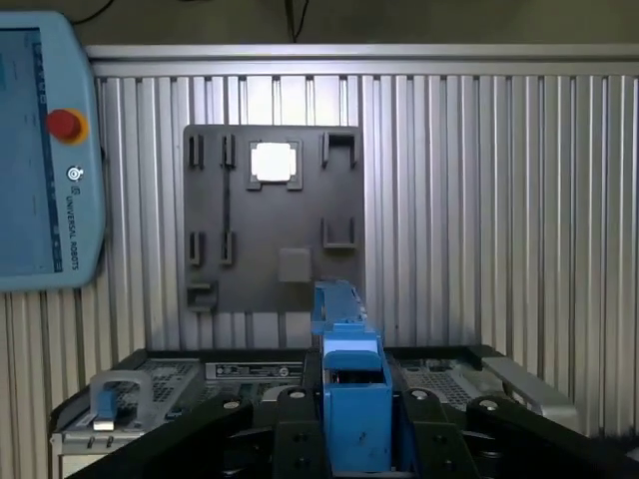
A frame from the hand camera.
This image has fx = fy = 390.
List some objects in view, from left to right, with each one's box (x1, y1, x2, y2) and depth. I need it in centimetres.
1. metal computer chassis: [50, 346, 579, 479]; 40.7 cm
2. dark gray plastic tray: [184, 126, 364, 312]; 45.7 cm
3. gray square block: [279, 248, 313, 283]; 32.6 cm

